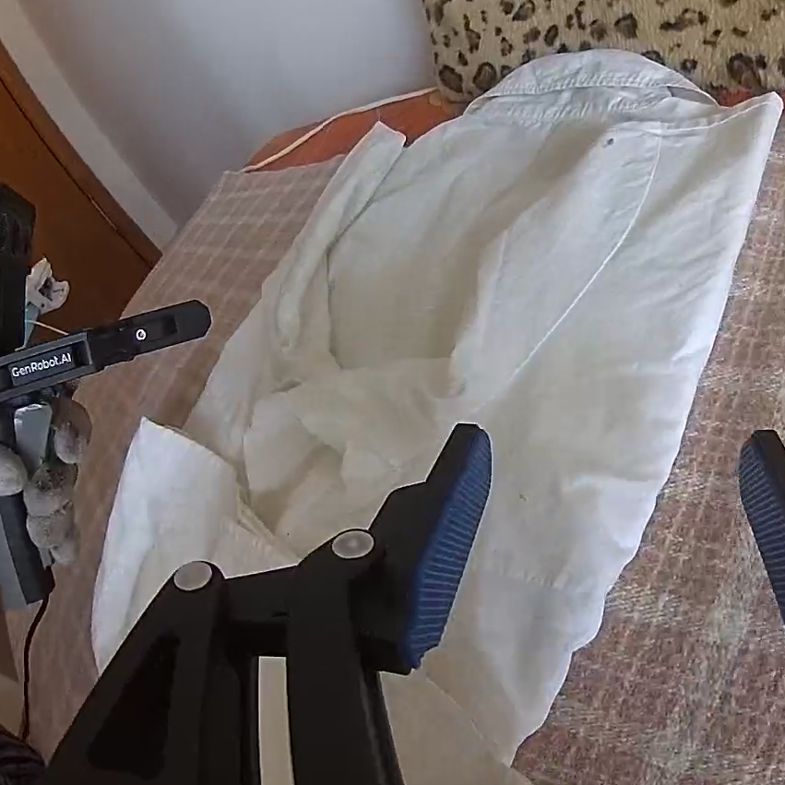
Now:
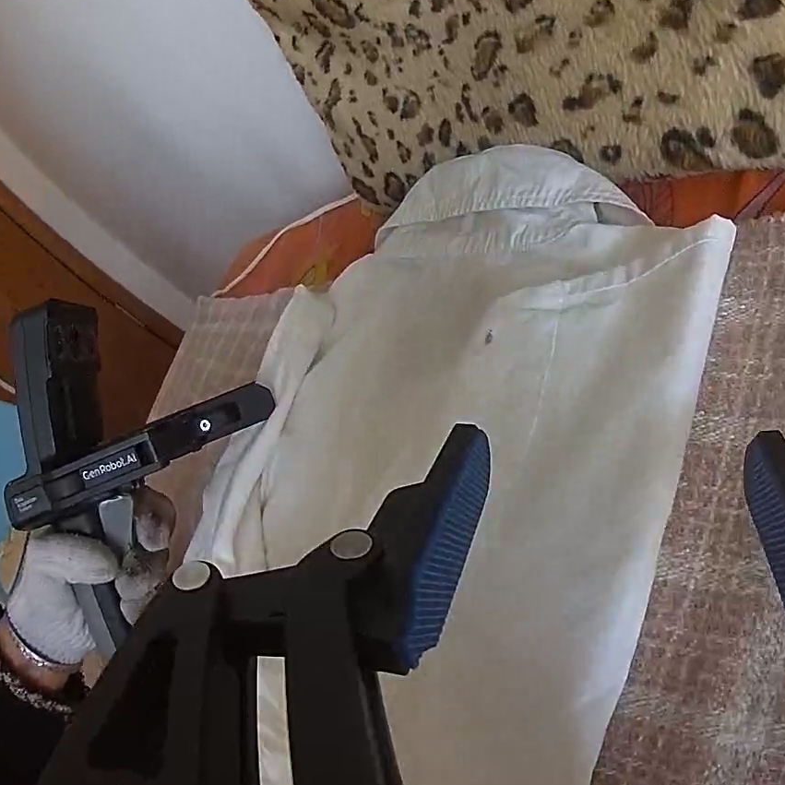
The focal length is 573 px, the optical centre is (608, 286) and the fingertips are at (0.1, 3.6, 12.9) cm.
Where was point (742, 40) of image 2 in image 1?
out of view
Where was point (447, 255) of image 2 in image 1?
[544, 117]
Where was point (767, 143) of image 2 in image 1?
out of view
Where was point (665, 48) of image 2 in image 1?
[745, 0]
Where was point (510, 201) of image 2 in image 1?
[610, 82]
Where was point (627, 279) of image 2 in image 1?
[709, 123]
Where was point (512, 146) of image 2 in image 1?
[611, 49]
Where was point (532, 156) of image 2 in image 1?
[629, 57]
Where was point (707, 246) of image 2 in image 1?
[768, 106]
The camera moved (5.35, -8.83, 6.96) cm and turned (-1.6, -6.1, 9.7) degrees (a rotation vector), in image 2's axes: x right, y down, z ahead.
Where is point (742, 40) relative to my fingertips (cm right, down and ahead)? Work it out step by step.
Match in image 1: out of view, so can't triangulate
Depth ≈ 17.1 cm
Right of the camera ≈ 4.4 cm
Down from the camera ≈ -8.0 cm
From the fingertips = (right, down, depth) - fingertips = (4.4, -8.0, 17.1) - (0.1, 3.6, 12.9) = (4.3, -11.6, 4.2) cm
Would closing now pinch that exact spot? no
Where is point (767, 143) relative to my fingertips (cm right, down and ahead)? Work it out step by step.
Match in image 1: out of view, so can't triangulate
Depth ≈ 18.8 cm
Right of the camera ≈ 5.5 cm
Down from the camera ≈ -4.9 cm
From the fingertips = (right, down, depth) - fingertips = (5.5, -4.9, 18.8) - (0.1, 3.6, 12.9) = (5.4, -8.5, 5.9) cm
Would closing now pinch that exact spot? no
